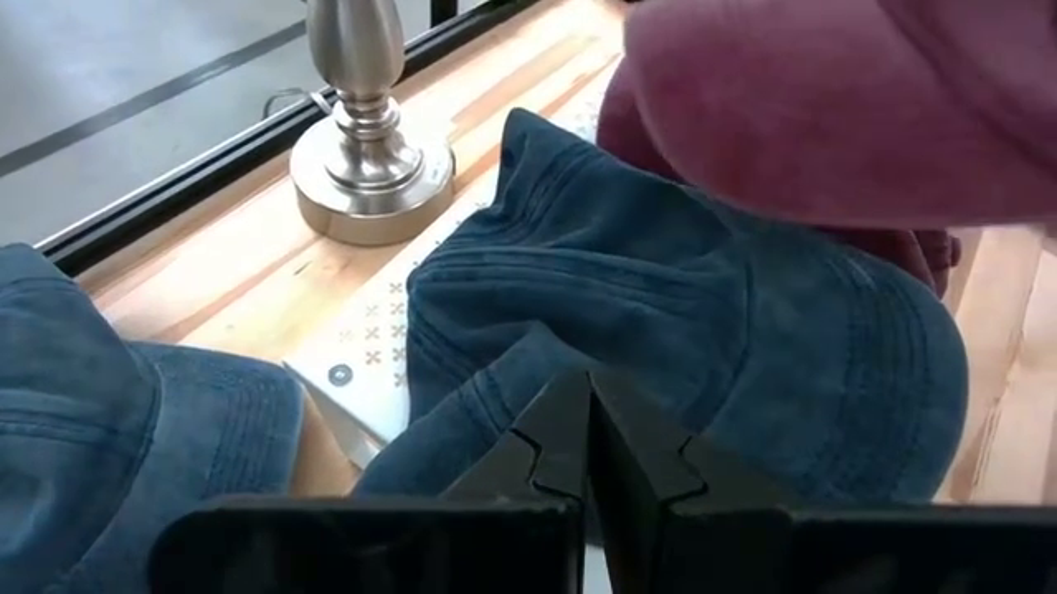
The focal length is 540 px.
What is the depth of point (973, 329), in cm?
46.5
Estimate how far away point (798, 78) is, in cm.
16.2
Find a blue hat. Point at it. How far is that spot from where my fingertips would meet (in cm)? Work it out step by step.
Where the fingertips would meet: at (582, 396), depth ≈ 11.0 cm
Blue hat: at (777, 335), depth ≈ 19.1 cm
Ahead = object depth − fingertip depth = 19.1 − 11.0 = 8.1 cm
Right of the fingertips ≈ 7.7 cm
Down from the fingertips ≈ -0.7 cm
Straight-line distance = √(ahead² + right² + down²) = √(8.1² + 7.7² + (-0.7)²) = 11.2 cm
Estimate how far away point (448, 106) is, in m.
0.535
